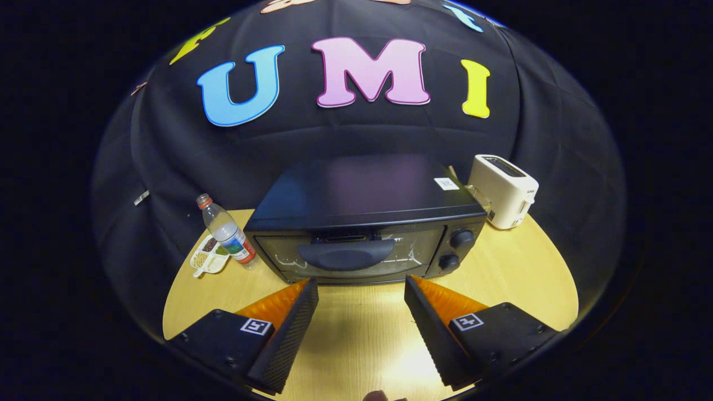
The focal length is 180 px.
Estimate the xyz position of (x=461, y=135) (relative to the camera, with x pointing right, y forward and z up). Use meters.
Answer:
(0.393, 0.574, 0.288)

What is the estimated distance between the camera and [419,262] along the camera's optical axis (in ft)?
0.838

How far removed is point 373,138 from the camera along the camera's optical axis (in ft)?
1.845

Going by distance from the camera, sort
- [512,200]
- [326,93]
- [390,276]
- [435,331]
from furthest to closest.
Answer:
1. [326,93]
2. [512,200]
3. [390,276]
4. [435,331]

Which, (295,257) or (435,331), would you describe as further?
(295,257)

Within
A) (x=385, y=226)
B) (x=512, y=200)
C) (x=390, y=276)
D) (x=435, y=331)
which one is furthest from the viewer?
(x=512, y=200)

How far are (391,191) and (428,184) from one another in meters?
0.061

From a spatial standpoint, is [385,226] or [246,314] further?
[385,226]

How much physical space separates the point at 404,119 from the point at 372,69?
0.219 meters

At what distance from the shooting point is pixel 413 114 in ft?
1.707

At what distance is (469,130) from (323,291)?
0.754 m

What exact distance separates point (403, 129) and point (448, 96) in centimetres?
22.9

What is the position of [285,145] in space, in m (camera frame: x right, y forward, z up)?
(-0.228, 0.539, 0.205)

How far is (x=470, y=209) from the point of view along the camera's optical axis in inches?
8.10

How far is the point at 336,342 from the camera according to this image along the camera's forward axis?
0.688ft

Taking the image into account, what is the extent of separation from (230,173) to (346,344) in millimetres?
686

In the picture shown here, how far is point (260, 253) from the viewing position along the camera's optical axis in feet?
0.739

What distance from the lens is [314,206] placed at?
8.98 inches

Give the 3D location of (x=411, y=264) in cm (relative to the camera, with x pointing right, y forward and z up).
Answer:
(8.3, 25.7, -11.1)

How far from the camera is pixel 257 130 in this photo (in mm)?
490

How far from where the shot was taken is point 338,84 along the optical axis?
443 mm

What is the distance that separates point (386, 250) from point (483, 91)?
76.7 centimetres

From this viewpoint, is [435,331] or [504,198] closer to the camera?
[435,331]
